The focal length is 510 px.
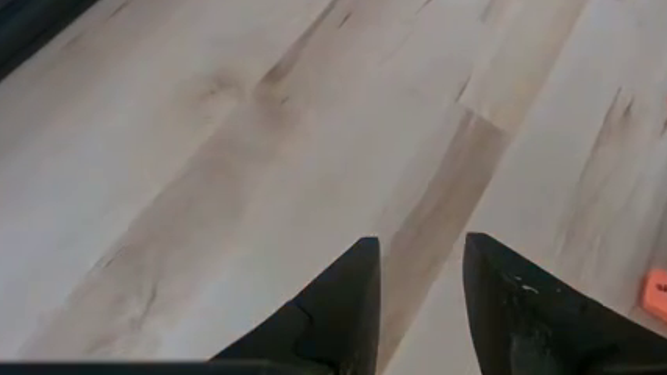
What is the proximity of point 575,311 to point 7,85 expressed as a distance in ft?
0.894

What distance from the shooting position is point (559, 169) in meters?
0.277

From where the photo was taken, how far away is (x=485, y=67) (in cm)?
29.4

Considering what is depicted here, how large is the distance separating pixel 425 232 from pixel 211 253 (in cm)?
10.3

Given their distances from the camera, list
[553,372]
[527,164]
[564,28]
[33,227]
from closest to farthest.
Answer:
[553,372], [33,227], [527,164], [564,28]

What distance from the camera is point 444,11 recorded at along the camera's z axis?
1.002 feet

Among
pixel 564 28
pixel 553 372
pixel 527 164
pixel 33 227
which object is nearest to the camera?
pixel 553 372

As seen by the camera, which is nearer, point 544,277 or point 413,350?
point 544,277

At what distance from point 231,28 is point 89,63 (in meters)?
0.073

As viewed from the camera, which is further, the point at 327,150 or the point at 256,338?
the point at 327,150

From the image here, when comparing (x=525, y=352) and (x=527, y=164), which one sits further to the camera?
(x=527, y=164)

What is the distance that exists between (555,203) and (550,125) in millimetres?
49

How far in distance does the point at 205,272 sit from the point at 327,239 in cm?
5.7

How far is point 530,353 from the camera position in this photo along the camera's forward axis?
2.77 inches

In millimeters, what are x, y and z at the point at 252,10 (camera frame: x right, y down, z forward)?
(-45, -100, 287)

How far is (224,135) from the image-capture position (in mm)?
259

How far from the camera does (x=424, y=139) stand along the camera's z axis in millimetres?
272

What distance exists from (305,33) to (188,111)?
0.260 ft

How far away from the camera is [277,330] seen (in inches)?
2.63

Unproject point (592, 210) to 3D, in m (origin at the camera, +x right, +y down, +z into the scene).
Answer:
(0.145, 0.013, 0.270)

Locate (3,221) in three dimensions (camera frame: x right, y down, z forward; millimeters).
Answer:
(-141, 14, 232)

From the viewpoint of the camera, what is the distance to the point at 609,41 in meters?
0.316

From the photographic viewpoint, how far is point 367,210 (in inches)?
10.01
